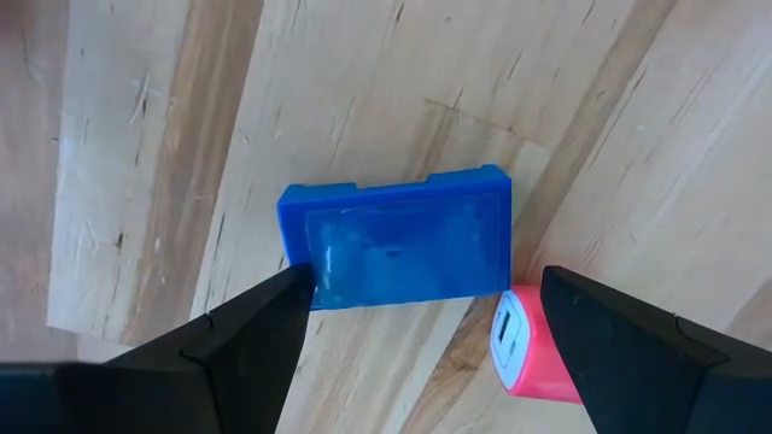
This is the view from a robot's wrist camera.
The red charger stays put; if you carried the small blue block seen at (403, 242) there, would you move it right or left across the image?
Answer: right
On screen, must the small blue block seen at (403, 242) move down or up to reach the red charger?
Answer: down
